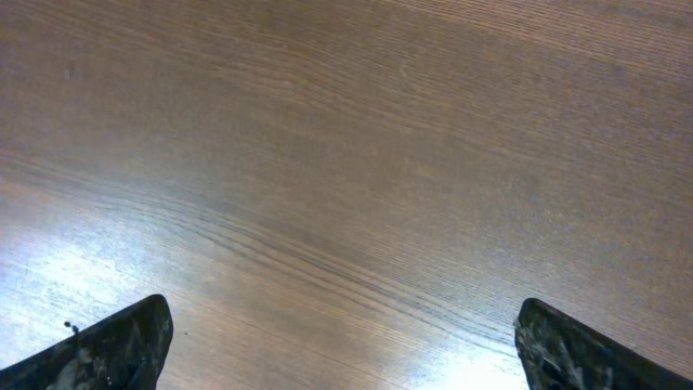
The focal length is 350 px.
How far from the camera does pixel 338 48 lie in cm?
32.2

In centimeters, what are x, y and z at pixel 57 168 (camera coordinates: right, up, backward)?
(-31.7, 2.8, -38.6)

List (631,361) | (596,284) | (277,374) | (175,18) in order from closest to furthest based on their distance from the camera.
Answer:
1. (631,361)
2. (596,284)
3. (175,18)
4. (277,374)

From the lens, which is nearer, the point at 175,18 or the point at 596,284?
the point at 596,284

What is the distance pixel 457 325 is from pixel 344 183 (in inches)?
6.83

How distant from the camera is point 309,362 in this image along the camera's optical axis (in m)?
0.365

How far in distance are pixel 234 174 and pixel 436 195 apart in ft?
0.652

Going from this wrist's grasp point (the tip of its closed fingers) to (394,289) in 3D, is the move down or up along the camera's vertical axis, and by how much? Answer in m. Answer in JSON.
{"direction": "down", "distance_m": 0.058}

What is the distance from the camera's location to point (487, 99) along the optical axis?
307 millimetres

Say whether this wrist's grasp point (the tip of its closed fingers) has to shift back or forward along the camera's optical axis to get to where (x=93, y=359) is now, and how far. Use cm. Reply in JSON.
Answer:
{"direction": "back", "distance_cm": 2.7}

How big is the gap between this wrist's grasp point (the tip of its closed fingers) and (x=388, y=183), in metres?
0.243

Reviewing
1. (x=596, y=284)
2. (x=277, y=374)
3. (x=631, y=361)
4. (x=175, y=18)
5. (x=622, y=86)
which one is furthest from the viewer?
(x=277, y=374)

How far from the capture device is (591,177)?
301 mm

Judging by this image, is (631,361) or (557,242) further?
(557,242)

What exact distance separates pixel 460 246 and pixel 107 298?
1.281ft

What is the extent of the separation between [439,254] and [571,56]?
0.665 feet

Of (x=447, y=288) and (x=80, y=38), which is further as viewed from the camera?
(x=80, y=38)

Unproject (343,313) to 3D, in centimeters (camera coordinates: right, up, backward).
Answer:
(0.0, -12.0, -35.2)

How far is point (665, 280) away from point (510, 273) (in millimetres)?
127

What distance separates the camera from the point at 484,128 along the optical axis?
310 mm

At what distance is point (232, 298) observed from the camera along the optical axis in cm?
37.1

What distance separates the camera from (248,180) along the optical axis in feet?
1.154

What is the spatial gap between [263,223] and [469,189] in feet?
0.659

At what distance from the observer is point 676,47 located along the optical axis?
28.0 cm

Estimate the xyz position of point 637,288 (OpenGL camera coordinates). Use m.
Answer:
(0.258, -0.084, -0.306)

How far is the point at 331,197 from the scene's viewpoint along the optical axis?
1.116 feet

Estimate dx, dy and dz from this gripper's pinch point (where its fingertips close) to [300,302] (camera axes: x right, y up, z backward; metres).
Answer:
(-0.044, -0.077, -0.264)
